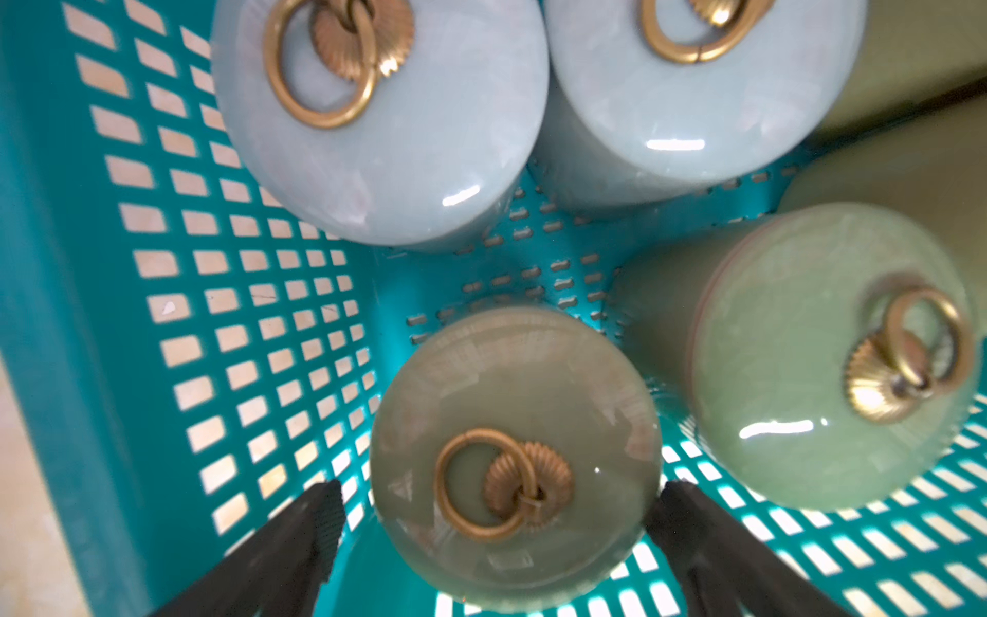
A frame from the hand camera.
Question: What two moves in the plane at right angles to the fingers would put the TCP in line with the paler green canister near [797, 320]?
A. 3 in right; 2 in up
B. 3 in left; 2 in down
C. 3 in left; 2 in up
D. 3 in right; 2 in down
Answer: A

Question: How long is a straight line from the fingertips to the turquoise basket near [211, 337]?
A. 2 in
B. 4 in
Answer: B

